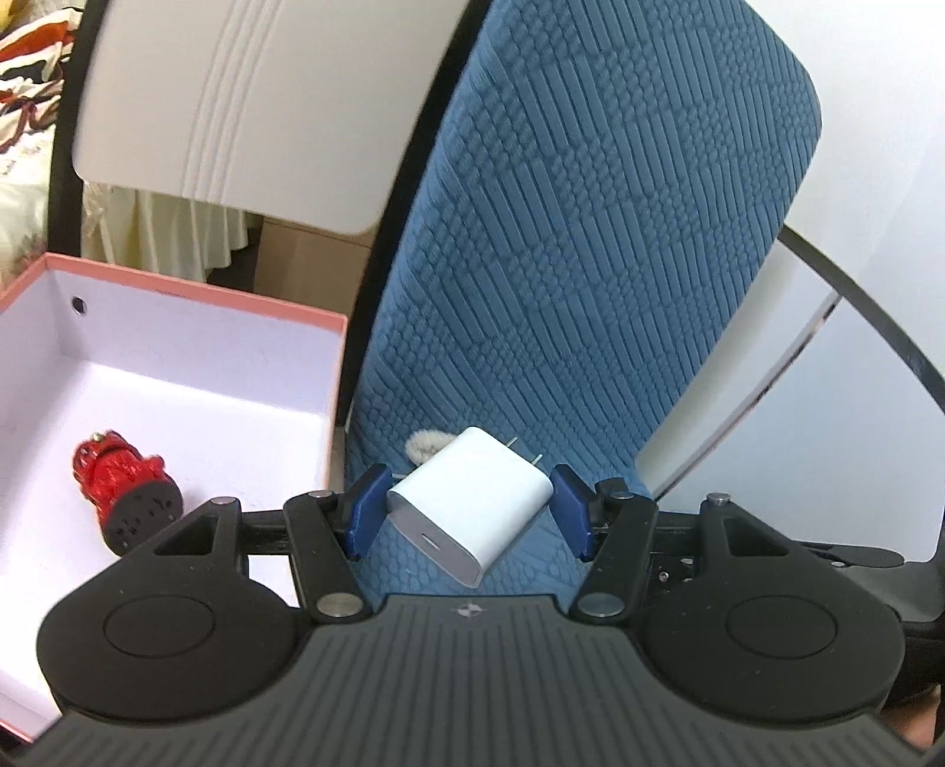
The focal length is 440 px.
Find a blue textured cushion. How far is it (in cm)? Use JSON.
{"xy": [621, 156], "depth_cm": 28.1}
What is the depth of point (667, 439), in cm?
57.4
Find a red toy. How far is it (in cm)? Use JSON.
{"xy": [136, 499], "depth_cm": 20.5}
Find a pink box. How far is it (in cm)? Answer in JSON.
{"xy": [221, 382], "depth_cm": 35.0}
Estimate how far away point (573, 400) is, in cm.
41.7
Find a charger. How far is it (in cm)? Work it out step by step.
Position in the image: (464, 507)
Endpoints: (424, 463), (515, 539)
Apparent size = sqrt((515 - 424)^2 + (539 - 463)^2) = 119 px
True size ≈ 3.5 cm
Depth = focal length * true size / apparent size = 440 * 3.5 / 119 = 12.9 cm
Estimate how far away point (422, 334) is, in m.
0.325
